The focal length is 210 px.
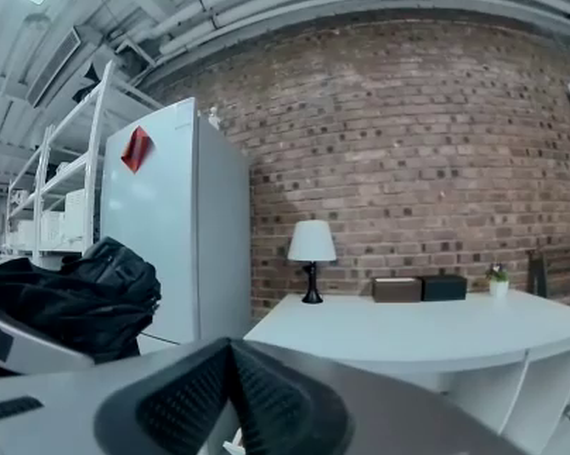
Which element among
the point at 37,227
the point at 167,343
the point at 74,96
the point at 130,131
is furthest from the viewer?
the point at 37,227

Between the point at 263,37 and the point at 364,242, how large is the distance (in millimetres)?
1576

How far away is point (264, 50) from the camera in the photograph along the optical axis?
1.27 metres

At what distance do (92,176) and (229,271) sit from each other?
752 millimetres

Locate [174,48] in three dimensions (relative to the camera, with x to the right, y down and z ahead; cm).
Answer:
(-75.2, -138.1, 118.7)

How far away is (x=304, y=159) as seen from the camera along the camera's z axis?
45.55 inches

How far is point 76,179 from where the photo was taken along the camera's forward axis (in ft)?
2.76

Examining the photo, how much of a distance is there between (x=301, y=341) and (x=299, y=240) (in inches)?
17.49

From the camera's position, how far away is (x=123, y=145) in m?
0.68

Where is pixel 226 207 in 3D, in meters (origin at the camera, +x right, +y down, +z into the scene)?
(-0.238, -0.083, 0.849)

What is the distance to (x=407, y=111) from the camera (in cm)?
105.0

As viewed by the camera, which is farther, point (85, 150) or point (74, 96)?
point (85, 150)

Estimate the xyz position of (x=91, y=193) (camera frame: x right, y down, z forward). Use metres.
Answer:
(-0.823, -0.157, 0.673)

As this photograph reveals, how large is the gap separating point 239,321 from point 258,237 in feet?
1.53

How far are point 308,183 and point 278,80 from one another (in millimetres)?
720

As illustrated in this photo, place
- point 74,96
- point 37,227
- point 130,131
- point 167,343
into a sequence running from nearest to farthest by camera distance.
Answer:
point 167,343 → point 130,131 → point 74,96 → point 37,227

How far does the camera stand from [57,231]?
2.809 ft

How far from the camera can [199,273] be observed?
62.5 cm

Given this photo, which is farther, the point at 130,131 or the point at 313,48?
the point at 313,48

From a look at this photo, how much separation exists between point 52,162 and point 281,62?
205.4 centimetres

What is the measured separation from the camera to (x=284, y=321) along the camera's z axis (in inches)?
27.89

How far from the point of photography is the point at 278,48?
124.7cm
